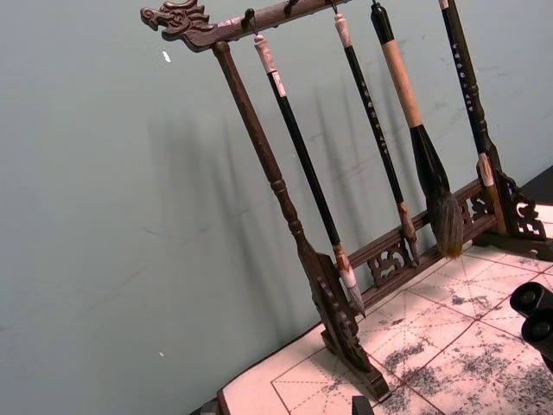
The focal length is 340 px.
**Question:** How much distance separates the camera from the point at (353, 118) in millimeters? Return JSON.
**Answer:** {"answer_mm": 402}

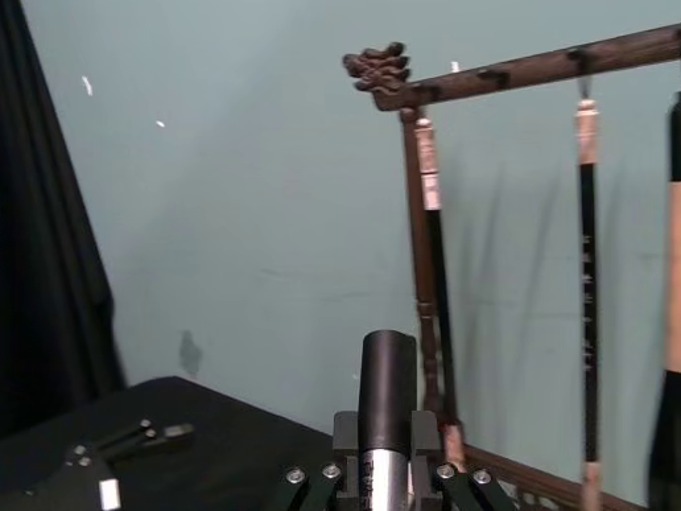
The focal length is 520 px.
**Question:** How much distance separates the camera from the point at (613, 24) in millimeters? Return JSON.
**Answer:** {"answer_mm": 324}

